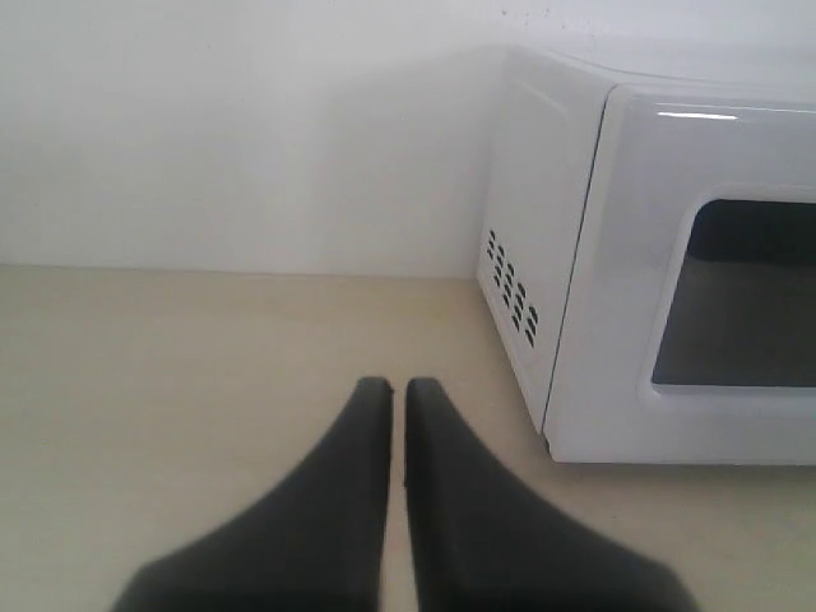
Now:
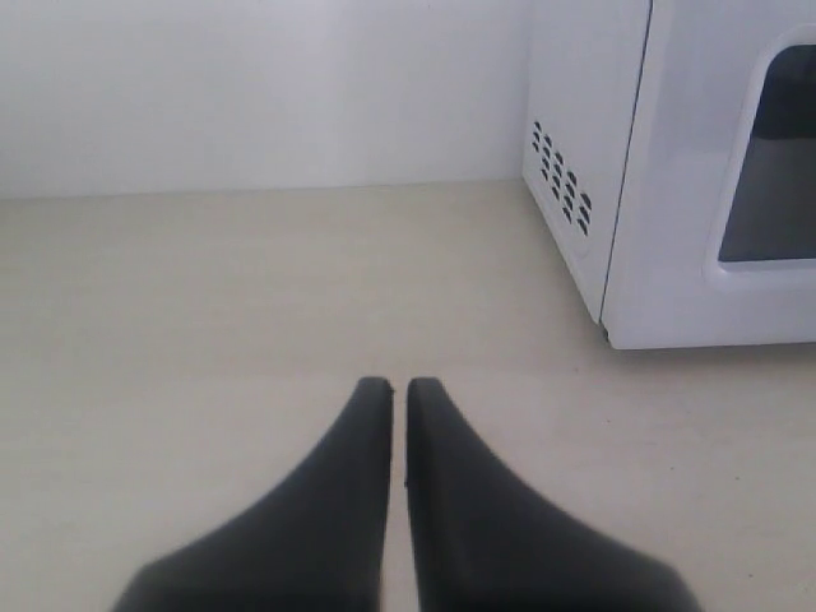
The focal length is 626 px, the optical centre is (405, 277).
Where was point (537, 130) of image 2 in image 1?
[492, 239]
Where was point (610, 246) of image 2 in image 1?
[553, 360]
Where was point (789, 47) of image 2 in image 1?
[718, 199]
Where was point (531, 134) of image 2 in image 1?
[486, 241]
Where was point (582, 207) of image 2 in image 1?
[529, 319]
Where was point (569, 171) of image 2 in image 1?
[519, 283]
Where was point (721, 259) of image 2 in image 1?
[653, 380]
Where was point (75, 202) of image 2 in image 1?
[28, 268]
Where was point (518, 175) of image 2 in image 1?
[472, 276]
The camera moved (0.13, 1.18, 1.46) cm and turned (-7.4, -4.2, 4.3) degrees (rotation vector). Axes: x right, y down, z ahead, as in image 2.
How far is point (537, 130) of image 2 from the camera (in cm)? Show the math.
In image 1: (492, 239)
Lens distortion: small
With the camera's turn undone = (492, 239) rotated by (7.4, 4.2, -4.3) degrees = (535, 147)
Shift in y = 147 - 130 = 17 px
Pixels from centre = 147 - 277 = -130 px
Depth = (focal length · move down - pixels from centre · move ahead) / shift = (626 · 1.18 - (-130) · 1.46) / 17 = (738.68 - (-189.8)) / 17 = 928.48 / 17 = 54.6 cm
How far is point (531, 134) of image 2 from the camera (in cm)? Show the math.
In image 1: (486, 241)
Lens distortion: small
With the camera's turn undone = (486, 241) rotated by (7.4, 4.2, -4.3) degrees = (529, 150)
Shift in y = 150 - 134 = 16 px
Pixels from centre = 150 - 277 = -127 px
Depth = (focal length · move down - pixels from centre · move ahead) / shift = (626 · 1.18 - (-127) · 1.46) / 16 = (738.68 - (-185.42)) / 16 = 924.1 / 16 = 57.8 cm
